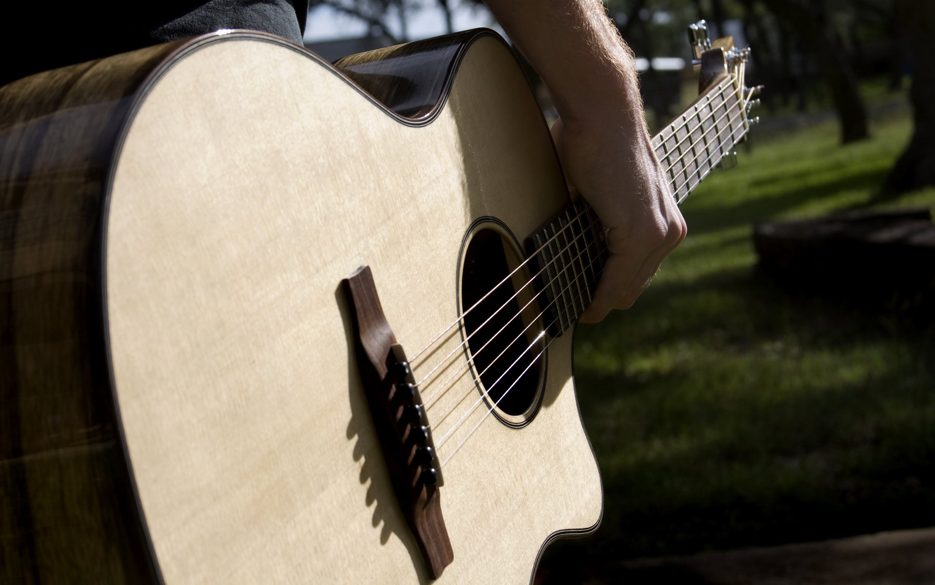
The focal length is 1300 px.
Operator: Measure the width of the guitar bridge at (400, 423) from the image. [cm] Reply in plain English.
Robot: Edge to edge, the guitar bridge at (400, 423) spans 3.1 centimeters.
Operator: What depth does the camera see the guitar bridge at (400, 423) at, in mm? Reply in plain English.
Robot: From the lens, the guitar bridge at (400, 423) is about 775 millimeters away.
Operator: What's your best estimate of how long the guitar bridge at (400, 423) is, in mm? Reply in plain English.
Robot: The estimate for the length of the guitar bridge at (400, 423) is 189 millimeters.
